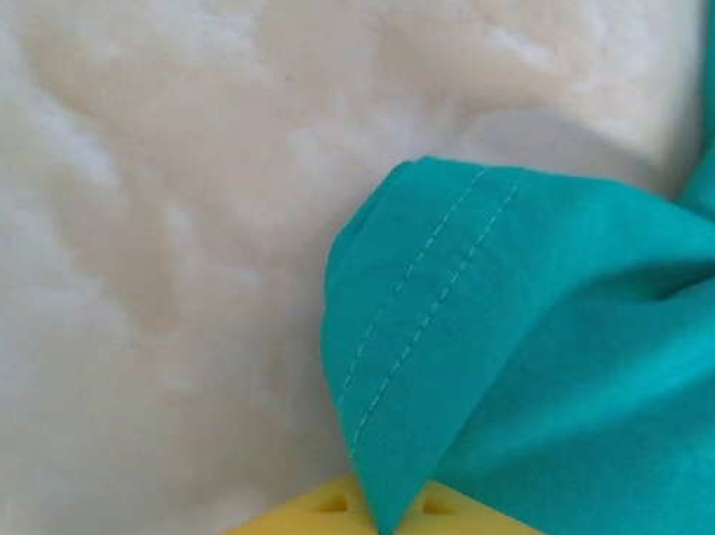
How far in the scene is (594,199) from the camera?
0.110m

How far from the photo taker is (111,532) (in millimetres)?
94

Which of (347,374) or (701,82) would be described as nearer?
(347,374)

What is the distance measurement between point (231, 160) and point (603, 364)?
0.079m

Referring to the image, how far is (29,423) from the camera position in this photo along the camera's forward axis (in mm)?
91

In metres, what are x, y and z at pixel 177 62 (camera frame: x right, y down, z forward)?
(-0.030, -0.035, 0.100)

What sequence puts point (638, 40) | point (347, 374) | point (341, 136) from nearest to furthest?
1. point (347, 374)
2. point (341, 136)
3. point (638, 40)

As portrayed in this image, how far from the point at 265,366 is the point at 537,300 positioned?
0.051 m

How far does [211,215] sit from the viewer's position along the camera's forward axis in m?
0.101

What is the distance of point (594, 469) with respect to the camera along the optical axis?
107mm

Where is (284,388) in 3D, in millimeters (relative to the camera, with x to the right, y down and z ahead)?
(-13, 22, 103)

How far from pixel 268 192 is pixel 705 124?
0.346 ft

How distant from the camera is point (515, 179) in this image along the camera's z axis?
0.349 feet

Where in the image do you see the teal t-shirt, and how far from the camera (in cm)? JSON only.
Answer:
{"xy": [566, 338], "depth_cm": 11.2}

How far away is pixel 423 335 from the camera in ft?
0.290

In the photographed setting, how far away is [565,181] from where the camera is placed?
0.110m

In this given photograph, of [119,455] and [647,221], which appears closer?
[119,455]

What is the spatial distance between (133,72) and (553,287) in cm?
8.4
